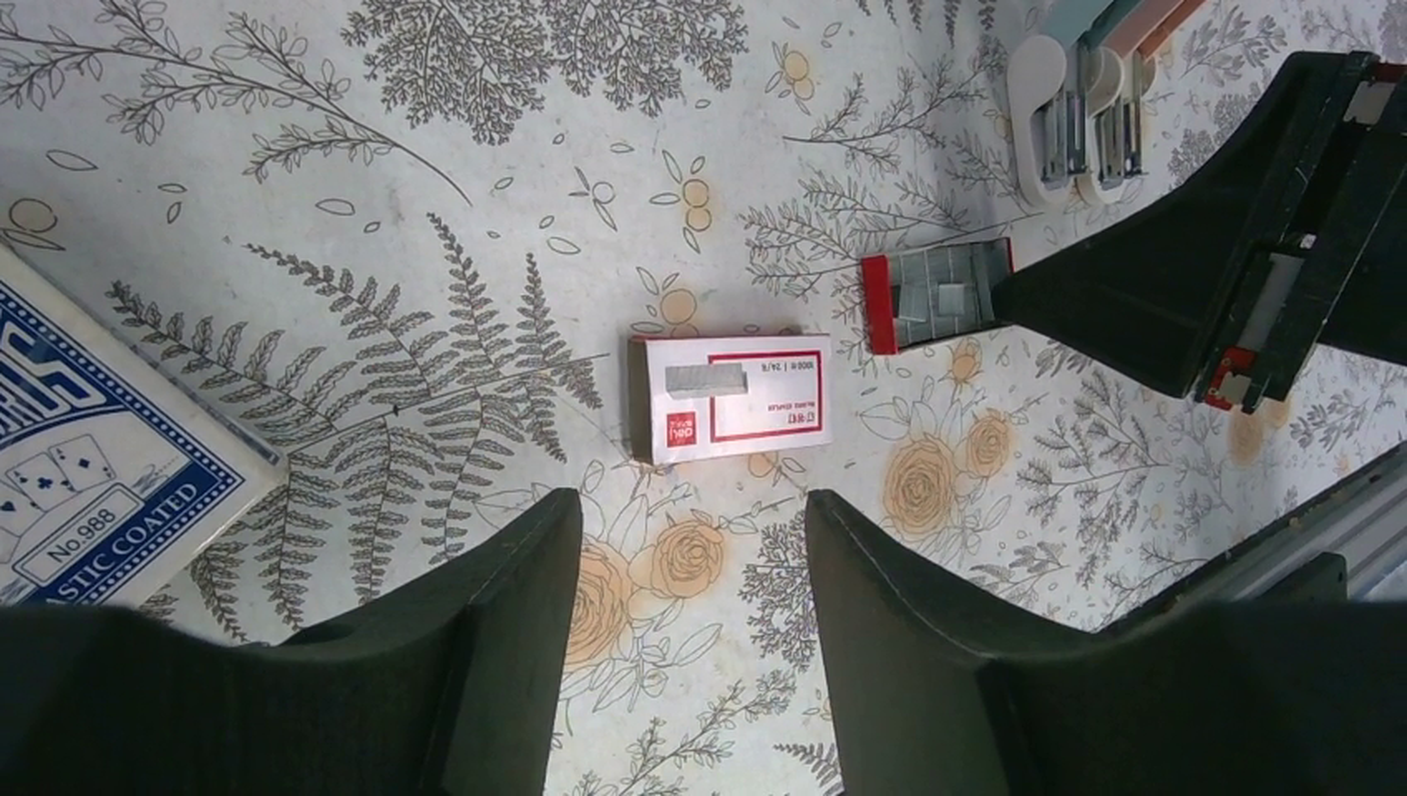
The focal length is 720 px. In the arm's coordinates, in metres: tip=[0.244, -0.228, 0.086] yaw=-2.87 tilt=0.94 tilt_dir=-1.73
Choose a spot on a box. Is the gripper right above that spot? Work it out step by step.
Box: at (725, 390)
Going straight down, the gripper lands at: (573, 455)
Offset right in the image ≈ 0.043 m
Offset up in the image ≈ 0.020 m
Image right, in the arm's axes = (cos(yaw), sin(yaw)) = (cos(-2.87), sin(-2.87)) = (-0.963, -0.268)
Image up, in the arm's axes = (-sin(yaw), cos(yaw)) = (0.268, -0.963)
Move = offset right × image right + offset up × image up = 0.043 × (-0.963, -0.268) + 0.020 × (0.268, -0.963) = (-0.036, -0.031) m
Goal = tip + move = (0.244, -0.228) + (-0.036, -0.031) = (0.208, -0.259) m
Distance to move = √((-0.036)² + (-0.031)²) = 0.048 m
Lined up (within 0.02 m)? 0.048 ≥ 0.02, so no
